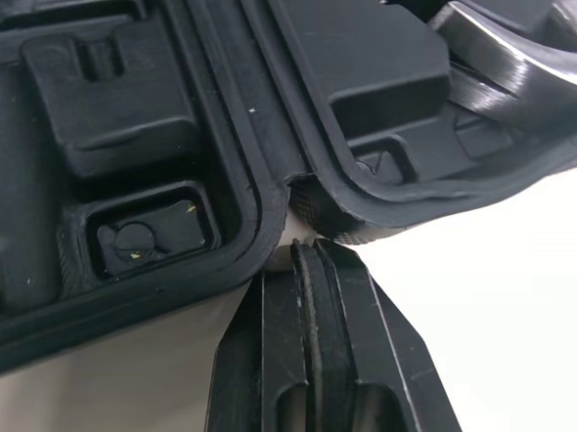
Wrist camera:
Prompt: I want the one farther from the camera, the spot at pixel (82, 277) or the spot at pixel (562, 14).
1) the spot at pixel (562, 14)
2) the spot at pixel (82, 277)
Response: 1

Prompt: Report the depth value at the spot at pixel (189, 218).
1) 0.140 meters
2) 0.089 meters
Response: 2

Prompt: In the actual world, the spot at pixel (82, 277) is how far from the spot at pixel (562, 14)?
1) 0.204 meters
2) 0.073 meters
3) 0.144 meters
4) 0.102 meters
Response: 3

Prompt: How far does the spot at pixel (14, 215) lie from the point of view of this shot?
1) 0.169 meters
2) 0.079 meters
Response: 2

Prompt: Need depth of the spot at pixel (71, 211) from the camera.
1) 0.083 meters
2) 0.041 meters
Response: 1

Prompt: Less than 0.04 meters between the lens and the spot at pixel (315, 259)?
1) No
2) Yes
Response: 1

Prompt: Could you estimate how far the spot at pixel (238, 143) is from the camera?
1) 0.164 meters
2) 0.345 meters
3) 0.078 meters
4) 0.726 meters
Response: 3

